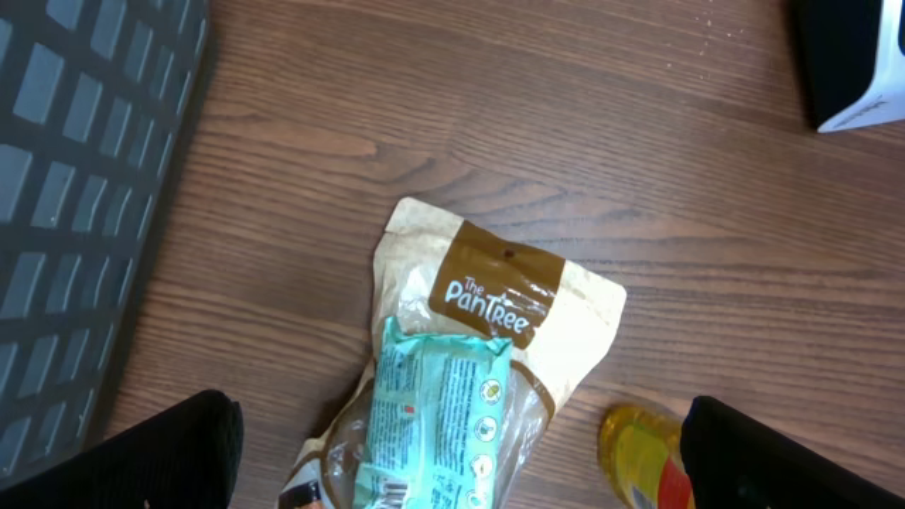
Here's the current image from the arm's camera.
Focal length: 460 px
Suppose the picture is spun 180°: on which side of the teal packet at pixel 434,429 does the yellow bottle at pixel 639,453 land, left or right?

left

Does a push to the left in the image carry the teal packet at pixel 434,429 away from or toward the yellow bottle at pixel 639,453?

away from

